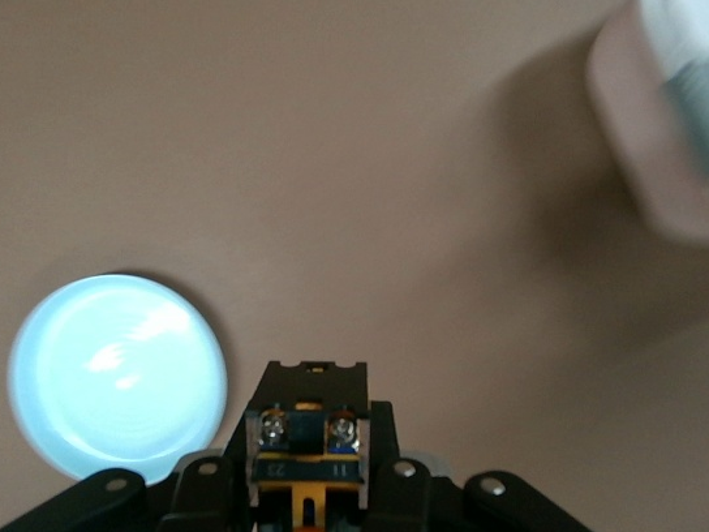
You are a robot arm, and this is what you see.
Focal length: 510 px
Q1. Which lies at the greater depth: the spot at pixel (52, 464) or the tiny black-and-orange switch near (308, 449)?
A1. Looks like the spot at pixel (52, 464).

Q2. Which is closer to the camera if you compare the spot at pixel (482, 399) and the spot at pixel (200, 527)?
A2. The spot at pixel (200, 527) sits closer.

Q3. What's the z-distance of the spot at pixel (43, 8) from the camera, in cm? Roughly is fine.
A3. Somewhere near 42 cm.

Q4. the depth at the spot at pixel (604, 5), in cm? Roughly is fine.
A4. 41 cm.

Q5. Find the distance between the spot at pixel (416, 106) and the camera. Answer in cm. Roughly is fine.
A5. The depth is 42 cm.

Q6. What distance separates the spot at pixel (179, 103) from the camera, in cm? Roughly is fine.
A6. Somewhere near 43 cm.

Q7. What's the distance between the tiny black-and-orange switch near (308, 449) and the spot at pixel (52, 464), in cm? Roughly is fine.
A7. The distance is about 43 cm.

